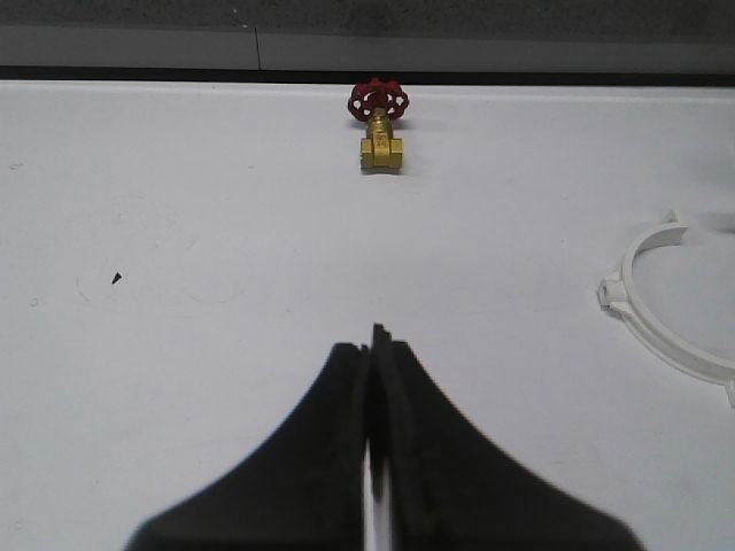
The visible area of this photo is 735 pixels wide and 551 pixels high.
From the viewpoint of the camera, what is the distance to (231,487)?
0.219ft

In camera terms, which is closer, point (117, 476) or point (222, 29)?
point (117, 476)

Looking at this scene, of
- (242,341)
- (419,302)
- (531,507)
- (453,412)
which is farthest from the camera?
(419,302)

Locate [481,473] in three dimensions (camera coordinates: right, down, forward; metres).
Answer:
(0.014, 0.028, 0.071)

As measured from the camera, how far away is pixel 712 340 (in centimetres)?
37.5

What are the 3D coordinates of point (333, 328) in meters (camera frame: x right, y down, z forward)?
(-0.023, 0.052, 0.368)

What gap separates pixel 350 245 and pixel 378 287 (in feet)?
0.139

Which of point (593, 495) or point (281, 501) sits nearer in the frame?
point (281, 501)

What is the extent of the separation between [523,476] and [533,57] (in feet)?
1.727

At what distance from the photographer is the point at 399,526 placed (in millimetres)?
65

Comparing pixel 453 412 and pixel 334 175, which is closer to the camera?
pixel 453 412

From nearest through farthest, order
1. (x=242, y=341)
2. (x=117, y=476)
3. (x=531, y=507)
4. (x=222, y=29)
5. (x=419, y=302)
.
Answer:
(x=531, y=507), (x=117, y=476), (x=242, y=341), (x=419, y=302), (x=222, y=29)

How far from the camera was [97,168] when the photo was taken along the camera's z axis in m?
0.451

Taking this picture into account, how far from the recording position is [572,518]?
0.061 meters

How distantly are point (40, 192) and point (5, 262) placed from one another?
0.067 m

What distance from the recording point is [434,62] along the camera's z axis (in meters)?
0.537

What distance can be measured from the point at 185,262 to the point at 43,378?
111mm

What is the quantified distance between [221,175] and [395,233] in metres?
0.150

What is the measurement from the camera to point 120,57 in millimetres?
516

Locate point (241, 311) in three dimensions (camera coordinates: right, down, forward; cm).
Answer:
(-8.4, 4.1, 37.3)

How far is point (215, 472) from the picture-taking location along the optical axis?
307 mm

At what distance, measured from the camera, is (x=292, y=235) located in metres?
0.416

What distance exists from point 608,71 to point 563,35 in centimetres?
7.3
